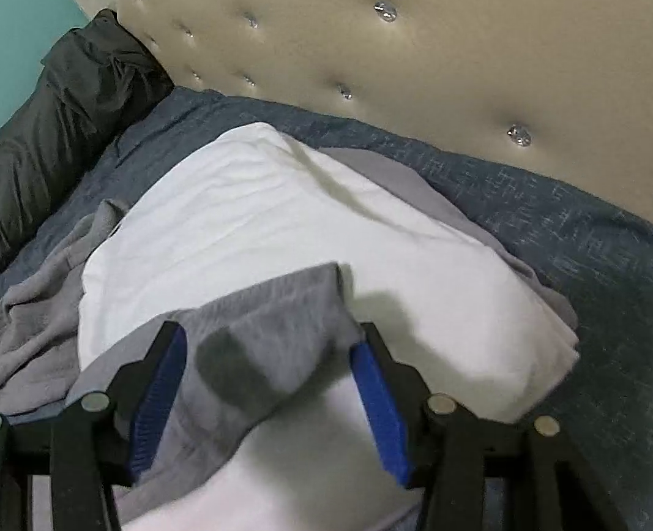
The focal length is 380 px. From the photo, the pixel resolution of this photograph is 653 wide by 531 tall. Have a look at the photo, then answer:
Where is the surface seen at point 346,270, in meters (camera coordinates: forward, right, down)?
(0.148, 0.008, 0.002)

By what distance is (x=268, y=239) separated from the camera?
179mm

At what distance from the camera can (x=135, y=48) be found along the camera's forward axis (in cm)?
59.8

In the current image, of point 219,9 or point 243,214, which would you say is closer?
point 243,214

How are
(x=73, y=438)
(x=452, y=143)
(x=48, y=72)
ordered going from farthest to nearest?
1. (x=48, y=72)
2. (x=452, y=143)
3. (x=73, y=438)

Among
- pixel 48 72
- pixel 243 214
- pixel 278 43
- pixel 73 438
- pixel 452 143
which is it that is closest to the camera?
pixel 73 438

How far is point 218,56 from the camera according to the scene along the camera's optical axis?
0.46m

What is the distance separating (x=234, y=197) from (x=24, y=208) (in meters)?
0.74

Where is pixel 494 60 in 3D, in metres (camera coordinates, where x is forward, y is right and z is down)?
(0.200, 0.114, -0.127)

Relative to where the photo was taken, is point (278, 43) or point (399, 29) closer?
point (399, 29)

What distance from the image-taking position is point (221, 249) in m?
0.19

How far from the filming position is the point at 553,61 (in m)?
0.17

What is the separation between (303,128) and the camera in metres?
0.41

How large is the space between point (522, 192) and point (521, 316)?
16.2 cm

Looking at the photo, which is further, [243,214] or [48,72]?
[48,72]

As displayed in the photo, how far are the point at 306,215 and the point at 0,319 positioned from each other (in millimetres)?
553

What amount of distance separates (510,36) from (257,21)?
0.27m

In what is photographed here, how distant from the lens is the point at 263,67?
0.41m

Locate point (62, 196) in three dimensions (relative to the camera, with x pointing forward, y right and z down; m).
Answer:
(0.683, -0.588, -0.148)

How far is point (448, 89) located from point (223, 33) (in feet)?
1.04

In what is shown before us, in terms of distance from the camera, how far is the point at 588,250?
200 mm

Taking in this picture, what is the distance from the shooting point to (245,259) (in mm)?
178

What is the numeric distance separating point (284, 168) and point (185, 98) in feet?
1.81
